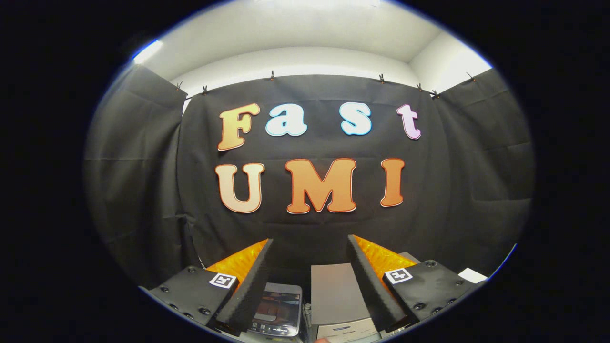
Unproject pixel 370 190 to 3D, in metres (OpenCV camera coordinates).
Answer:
(0.325, 0.080, 0.788)

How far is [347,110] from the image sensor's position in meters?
0.83

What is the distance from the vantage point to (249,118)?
2.797ft

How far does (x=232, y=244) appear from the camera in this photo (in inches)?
32.33

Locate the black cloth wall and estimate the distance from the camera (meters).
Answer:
(310, 228), 0.794 meters

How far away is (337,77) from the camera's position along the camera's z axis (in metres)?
0.87

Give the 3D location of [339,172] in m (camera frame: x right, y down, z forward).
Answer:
(0.156, -0.030, 0.792)

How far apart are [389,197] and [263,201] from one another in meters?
0.69

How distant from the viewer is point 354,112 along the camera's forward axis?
0.83m

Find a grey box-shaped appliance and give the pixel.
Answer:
[336, 297]

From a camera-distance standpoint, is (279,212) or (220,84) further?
(220,84)

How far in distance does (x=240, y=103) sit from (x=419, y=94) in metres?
1.37

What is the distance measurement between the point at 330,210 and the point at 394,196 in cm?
37.9

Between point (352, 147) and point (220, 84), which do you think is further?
point (220, 84)

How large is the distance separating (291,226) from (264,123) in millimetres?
692

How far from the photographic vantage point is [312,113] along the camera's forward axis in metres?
0.84

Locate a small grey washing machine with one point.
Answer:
[279,309]

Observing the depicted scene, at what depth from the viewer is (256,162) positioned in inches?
32.39

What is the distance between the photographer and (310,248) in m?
0.79
